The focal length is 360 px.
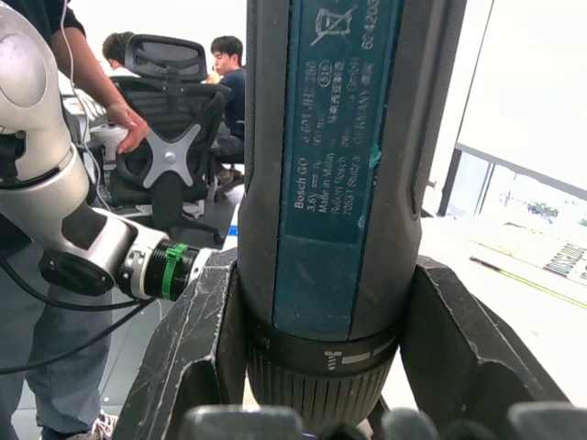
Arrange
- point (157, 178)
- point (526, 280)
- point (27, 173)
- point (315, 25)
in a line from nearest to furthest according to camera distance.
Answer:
1. point (315, 25)
2. point (27, 173)
3. point (526, 280)
4. point (157, 178)

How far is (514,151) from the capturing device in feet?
3.618

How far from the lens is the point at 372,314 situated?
72mm

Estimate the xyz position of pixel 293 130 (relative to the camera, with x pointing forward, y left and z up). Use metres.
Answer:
(0.060, 0.000, 0.014)

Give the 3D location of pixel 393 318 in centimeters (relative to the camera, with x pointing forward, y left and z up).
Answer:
(7.6, -2.1, -2.1)

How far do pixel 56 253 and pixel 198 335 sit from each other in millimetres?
307

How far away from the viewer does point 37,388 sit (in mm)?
794

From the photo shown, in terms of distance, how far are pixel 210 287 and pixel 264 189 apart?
0.023 meters

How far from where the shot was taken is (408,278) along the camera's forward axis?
0.074 m

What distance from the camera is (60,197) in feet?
0.910

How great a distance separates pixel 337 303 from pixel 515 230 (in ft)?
2.230

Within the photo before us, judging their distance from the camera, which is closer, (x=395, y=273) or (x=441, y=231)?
(x=395, y=273)

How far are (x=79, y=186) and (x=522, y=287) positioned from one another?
56.6 cm

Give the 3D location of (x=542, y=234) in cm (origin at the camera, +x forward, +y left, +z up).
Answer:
(63.5, -43.6, -2.9)

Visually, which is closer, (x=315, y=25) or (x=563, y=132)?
(x=315, y=25)

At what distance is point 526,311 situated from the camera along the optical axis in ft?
1.520

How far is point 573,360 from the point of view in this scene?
381 mm

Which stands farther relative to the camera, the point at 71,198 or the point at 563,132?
the point at 563,132

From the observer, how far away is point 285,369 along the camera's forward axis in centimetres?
7.8

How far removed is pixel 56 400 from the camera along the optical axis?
2.616 feet

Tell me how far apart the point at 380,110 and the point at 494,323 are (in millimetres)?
42

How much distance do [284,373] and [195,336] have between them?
0.027 m

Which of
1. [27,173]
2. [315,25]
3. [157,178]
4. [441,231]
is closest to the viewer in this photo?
[315,25]
